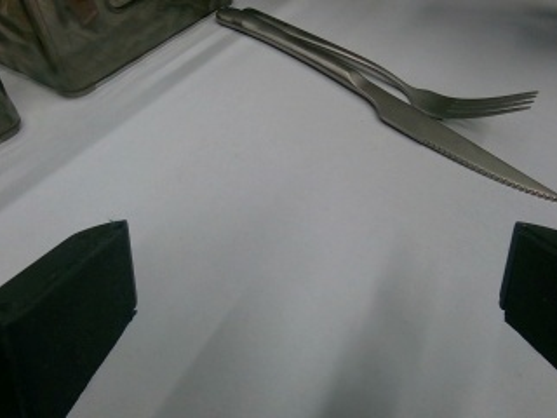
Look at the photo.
Question: the point at (437, 44) or the point at (517, 399) nearer to camera
Answer: The point at (517, 399).

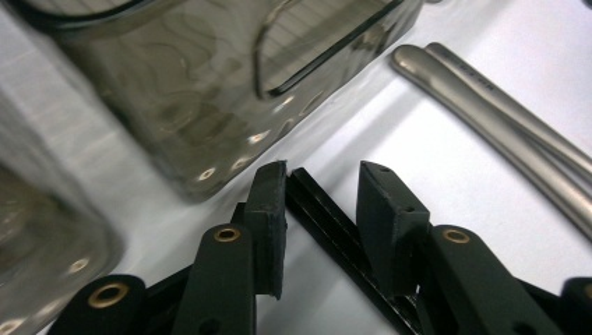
Question: the point at (113, 207) or the point at (225, 244) nearer to camera
Answer: The point at (225, 244).

